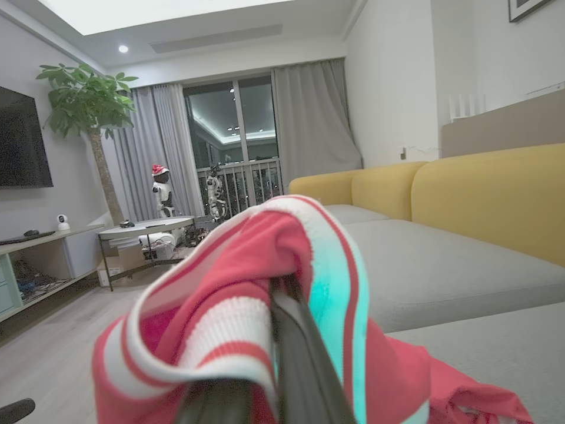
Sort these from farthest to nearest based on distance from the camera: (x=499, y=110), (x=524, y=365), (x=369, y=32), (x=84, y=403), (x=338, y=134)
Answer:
(x=338, y=134), (x=369, y=32), (x=499, y=110), (x=84, y=403), (x=524, y=365)

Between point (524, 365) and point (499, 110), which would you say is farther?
point (499, 110)

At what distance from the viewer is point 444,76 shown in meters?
1.959

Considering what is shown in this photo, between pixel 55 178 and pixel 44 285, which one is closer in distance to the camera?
pixel 44 285

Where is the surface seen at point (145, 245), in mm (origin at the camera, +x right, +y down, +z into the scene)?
(-1260, 307, 2622)

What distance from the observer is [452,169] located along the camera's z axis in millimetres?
1400

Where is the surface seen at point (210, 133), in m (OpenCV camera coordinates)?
(-0.995, -1.075, 3.999)

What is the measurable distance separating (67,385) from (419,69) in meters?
2.690

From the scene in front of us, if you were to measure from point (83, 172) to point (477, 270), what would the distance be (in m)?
3.142

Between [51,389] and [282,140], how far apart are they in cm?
320.9

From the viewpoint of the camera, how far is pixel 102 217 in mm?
2859

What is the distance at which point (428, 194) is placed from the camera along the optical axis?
1.602 m

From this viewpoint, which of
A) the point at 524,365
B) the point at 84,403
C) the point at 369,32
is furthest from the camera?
the point at 369,32

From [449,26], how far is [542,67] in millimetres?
683

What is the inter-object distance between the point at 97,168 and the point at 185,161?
1.148 m

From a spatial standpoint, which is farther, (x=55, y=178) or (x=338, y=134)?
(x=338, y=134)

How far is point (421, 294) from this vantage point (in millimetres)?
773

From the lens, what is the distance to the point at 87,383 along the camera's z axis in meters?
1.088

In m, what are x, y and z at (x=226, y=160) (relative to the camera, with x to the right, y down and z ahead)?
(-0.776, -0.709, 4.013)

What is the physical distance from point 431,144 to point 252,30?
8.312 ft

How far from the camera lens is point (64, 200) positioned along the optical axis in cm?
242.4

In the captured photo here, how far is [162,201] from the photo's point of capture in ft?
10.909

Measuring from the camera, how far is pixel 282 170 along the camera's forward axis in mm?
3752
